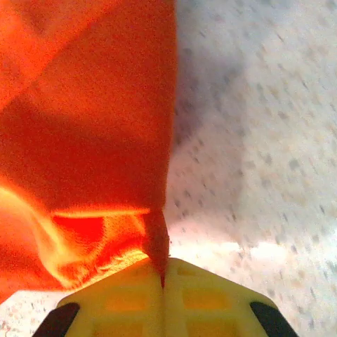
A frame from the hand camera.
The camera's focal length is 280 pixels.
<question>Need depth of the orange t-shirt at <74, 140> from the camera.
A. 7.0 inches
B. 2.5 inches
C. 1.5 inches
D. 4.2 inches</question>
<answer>D.</answer>
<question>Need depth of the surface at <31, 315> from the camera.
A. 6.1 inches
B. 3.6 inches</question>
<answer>A.</answer>
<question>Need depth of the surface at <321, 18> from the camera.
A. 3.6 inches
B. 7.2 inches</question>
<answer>A.</answer>
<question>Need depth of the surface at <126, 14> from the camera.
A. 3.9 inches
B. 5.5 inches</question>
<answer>A.</answer>
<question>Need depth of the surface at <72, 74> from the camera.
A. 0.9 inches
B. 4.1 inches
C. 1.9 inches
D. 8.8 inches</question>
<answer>B.</answer>
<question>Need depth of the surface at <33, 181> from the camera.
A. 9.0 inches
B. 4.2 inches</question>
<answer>B.</answer>
